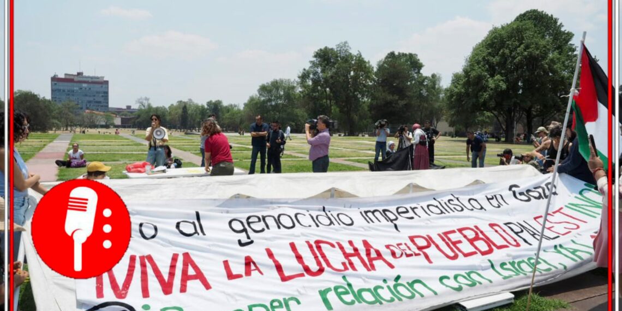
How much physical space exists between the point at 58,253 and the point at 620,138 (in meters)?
4.17

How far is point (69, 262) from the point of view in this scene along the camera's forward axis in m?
3.13

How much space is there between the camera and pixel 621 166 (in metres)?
3.53

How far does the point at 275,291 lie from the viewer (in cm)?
347

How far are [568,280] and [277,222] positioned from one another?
298 cm

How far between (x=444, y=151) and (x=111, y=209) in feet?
90.8

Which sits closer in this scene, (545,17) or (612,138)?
(612,138)

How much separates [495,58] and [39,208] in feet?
173

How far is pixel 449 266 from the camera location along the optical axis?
409cm

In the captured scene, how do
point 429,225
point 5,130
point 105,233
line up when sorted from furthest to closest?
point 429,225 > point 105,233 > point 5,130

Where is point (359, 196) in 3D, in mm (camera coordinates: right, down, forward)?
(528, 446, 4941)

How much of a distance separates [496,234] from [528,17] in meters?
57.3

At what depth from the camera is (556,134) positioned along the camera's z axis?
7.86 meters

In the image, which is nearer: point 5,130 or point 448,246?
point 5,130

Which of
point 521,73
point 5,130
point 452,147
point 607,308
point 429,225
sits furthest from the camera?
point 521,73

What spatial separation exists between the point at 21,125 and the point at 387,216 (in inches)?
130

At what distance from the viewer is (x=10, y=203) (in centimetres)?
219

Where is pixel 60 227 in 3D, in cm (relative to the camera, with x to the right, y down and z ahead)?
(-165, 48, 301)

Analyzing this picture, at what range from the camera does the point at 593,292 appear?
4273 millimetres

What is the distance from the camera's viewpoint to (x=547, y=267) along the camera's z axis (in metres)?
4.38

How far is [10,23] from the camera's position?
7.63 ft

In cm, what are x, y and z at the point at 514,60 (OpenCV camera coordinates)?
(2131, -998, 4788)
